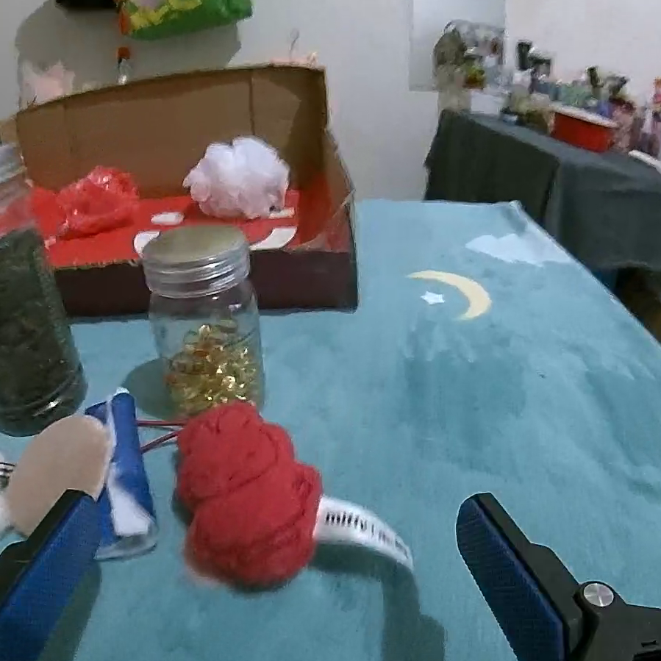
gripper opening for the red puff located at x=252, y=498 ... 4.3 cm
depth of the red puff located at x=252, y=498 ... 12.9 cm
